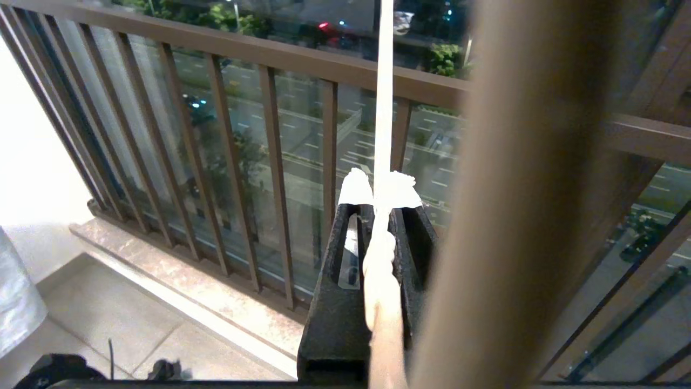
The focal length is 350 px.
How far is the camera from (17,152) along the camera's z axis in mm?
1206

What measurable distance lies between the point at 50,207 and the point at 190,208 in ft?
2.384

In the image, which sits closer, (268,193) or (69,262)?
(268,193)

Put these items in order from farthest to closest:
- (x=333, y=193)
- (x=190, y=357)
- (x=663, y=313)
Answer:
(x=190, y=357)
(x=333, y=193)
(x=663, y=313)

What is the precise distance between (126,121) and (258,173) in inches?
17.60

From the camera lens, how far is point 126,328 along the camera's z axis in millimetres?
1397

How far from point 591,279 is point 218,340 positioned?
1244 mm

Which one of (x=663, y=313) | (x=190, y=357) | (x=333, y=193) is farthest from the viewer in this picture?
(x=190, y=357)

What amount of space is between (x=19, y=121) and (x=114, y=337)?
843 mm

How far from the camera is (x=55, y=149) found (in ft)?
4.207

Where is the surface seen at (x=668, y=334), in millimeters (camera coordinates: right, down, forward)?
(502, 209, 542)

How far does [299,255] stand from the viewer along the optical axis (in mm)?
955

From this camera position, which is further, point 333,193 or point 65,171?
point 65,171

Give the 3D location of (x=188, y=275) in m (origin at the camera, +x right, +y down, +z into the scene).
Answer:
(-0.551, 0.271, 1.239)

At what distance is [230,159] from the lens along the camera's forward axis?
0.821m

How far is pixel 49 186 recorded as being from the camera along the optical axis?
133.5 centimetres

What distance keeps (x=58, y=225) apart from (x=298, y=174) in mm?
1271

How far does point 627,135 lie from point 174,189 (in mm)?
1054

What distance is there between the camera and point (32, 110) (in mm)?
1164

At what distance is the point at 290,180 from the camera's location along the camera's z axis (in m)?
0.786

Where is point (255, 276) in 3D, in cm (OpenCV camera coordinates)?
(-28.1, 24.1, 109.8)

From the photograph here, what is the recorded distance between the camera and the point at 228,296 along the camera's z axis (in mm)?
1162

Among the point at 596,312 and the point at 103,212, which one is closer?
the point at 596,312
